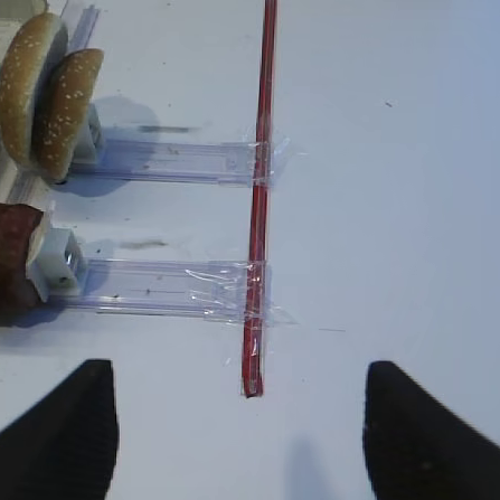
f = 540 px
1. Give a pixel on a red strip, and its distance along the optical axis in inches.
(258, 224), 14 inches
